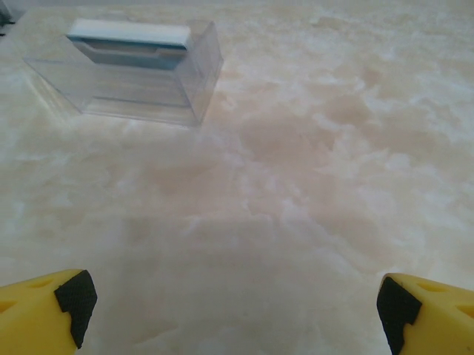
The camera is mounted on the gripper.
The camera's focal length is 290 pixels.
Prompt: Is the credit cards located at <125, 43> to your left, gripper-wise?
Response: yep

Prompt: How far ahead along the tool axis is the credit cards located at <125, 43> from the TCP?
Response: Moving straight along its axis, the tool tip reaches the level of the credit cards located at <125, 43> after 14 cm.

